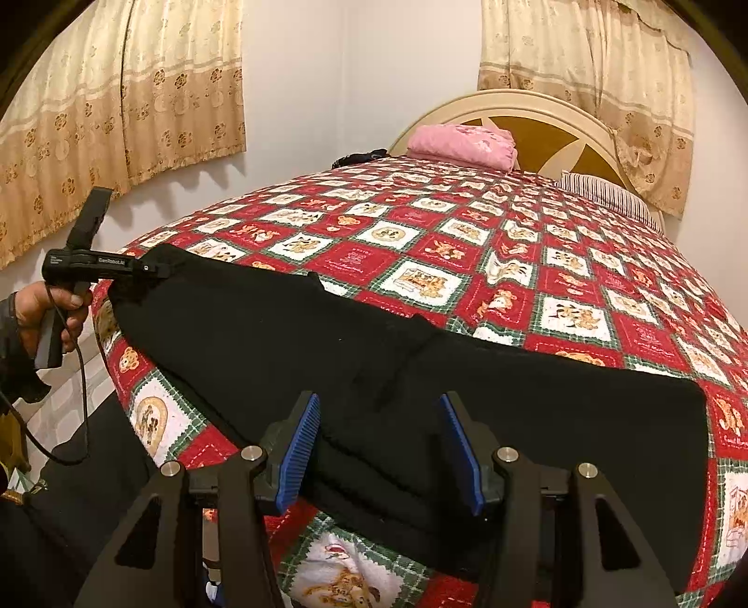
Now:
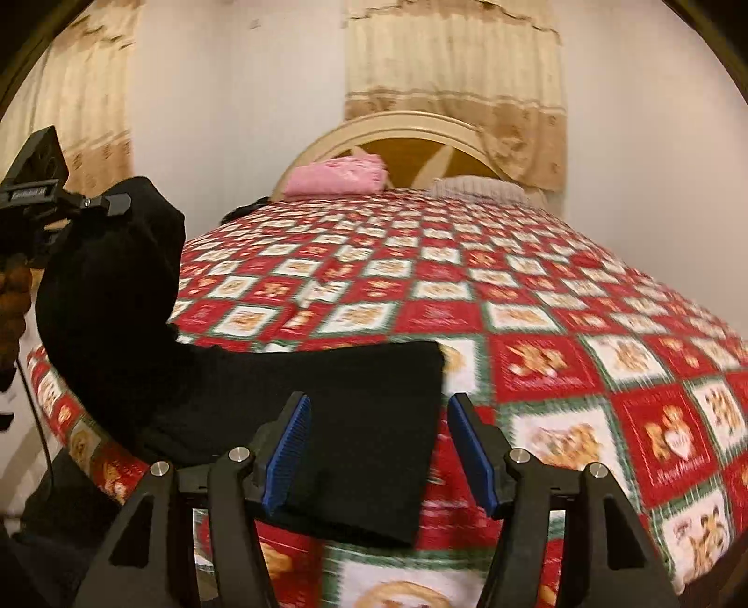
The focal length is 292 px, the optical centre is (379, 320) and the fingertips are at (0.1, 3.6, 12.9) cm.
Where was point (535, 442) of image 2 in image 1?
out of view
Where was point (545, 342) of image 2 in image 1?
[727, 397]
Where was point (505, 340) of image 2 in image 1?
[709, 389]
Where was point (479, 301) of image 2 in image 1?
[668, 332]
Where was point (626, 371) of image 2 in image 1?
out of view
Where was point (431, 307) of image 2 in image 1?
[639, 327]
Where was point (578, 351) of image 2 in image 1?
[745, 413]
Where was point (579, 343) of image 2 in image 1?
[744, 405]
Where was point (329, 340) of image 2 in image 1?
[559, 342]
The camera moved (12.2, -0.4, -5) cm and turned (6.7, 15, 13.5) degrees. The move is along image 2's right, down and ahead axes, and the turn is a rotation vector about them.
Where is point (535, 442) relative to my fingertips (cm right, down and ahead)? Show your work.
Match in image 1: out of view, so can't triangulate
Estimated depth ≈ 13.5 cm
Right of the camera ≈ 8.7 cm
Down from the camera ≈ 6.8 cm
Offset = (right, down, depth) − fingertips = (8.7, 6.8, 13.5) − (0.1, 3.6, 12.9) = (8.6, 3.2, 0.6) cm
Between the fingers? no
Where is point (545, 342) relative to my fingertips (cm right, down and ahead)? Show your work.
Match in image 1: (727, 397)
Lens distortion: too large to triangulate
Estimated depth ≈ 22.0 cm
Right of the camera ≈ 14.3 cm
Down from the camera ≈ 1.8 cm
Offset = (right, down, depth) − fingertips = (14.3, 1.8, 22.0) − (0.1, 3.6, 12.9) = (14.2, -1.8, 9.1) cm
Between the fingers? no
